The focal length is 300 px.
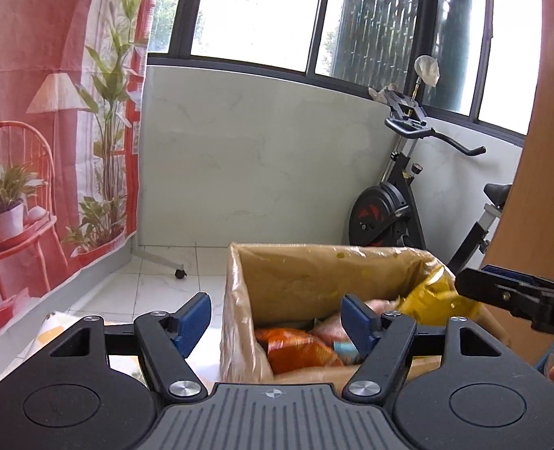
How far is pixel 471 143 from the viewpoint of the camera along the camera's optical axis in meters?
1.231

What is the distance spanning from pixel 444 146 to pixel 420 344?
5.376 feet

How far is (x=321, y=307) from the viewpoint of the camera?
389mm

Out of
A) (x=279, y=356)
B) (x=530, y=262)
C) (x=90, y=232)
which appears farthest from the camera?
(x=90, y=232)

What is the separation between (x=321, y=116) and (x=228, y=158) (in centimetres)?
56.5

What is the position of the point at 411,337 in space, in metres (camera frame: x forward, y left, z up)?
(0.082, -0.041, -0.034)

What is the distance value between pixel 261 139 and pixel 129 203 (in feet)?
2.482

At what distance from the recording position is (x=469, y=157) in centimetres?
124.9

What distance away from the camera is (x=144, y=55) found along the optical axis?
41.54 inches

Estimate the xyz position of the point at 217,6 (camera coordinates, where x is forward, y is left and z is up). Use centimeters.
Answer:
(133.1, 32.7, 120.2)

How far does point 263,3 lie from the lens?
138.7 cm

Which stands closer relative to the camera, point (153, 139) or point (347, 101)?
point (153, 139)

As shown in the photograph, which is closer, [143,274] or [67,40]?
[67,40]

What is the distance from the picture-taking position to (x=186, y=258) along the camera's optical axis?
1.573 m

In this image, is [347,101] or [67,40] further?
[347,101]

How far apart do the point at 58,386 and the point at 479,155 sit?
61.56 inches

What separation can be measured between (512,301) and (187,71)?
1552 millimetres

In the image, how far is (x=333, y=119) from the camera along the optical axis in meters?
1.624

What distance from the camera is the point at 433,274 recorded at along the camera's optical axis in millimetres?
364

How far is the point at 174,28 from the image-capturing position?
4.314ft

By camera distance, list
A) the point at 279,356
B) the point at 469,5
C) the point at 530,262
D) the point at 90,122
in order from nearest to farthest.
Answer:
the point at 279,356 < the point at 530,262 < the point at 90,122 < the point at 469,5

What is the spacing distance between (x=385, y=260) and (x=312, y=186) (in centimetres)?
139.8

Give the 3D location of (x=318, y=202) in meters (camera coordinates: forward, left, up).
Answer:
(1.814, -0.252, 0.138)
